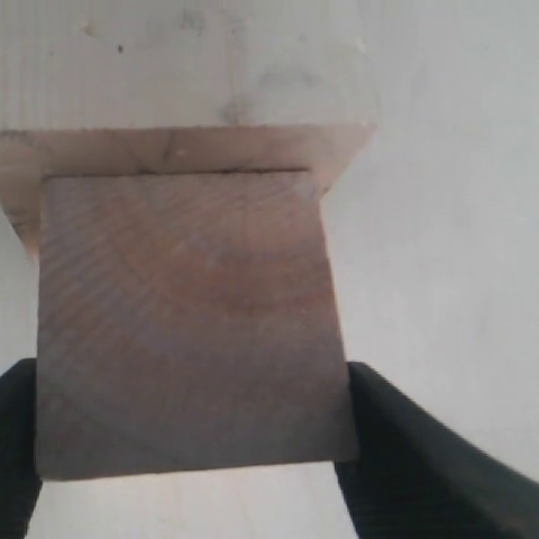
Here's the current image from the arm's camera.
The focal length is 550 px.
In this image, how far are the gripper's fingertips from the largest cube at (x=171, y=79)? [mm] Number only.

66

